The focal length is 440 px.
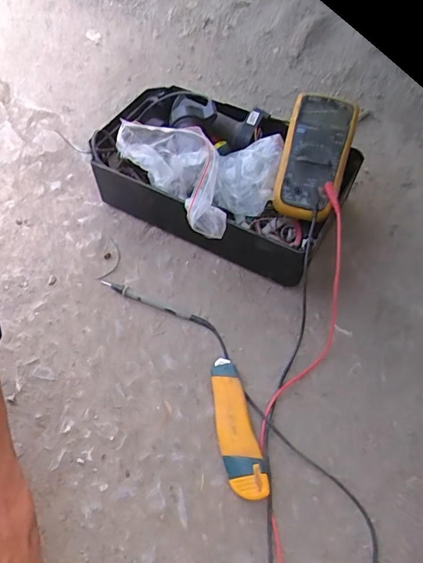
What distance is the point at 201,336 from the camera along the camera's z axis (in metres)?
0.554

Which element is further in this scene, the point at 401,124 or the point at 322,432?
the point at 401,124

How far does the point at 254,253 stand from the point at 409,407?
0.256 metres

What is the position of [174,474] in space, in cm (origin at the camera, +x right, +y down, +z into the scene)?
(-3.9, 20.3, 46.2)

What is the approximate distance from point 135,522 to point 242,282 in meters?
0.310

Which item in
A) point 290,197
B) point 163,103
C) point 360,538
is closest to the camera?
point 360,538

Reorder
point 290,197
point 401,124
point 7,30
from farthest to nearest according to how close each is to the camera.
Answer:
point 7,30, point 401,124, point 290,197

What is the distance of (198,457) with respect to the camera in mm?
472

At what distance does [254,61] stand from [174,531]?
0.881m

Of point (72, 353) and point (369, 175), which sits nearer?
point (72, 353)

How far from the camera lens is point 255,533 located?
0.433 meters

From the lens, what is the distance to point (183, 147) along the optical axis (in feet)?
1.849

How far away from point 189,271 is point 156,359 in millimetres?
136

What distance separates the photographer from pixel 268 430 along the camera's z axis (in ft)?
1.598

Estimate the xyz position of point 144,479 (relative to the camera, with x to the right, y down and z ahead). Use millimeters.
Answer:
(-69, 206, 458)

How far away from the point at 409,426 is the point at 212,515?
0.238 meters

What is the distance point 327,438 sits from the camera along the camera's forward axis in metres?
0.485

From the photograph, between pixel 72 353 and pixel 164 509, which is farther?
pixel 72 353

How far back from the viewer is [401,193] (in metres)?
0.714

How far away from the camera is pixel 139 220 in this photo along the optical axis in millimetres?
662

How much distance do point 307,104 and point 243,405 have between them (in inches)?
16.32

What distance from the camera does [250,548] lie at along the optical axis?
0.425 metres

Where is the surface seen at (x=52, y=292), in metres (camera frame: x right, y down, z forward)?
(-0.213, 0.014, 0.586)
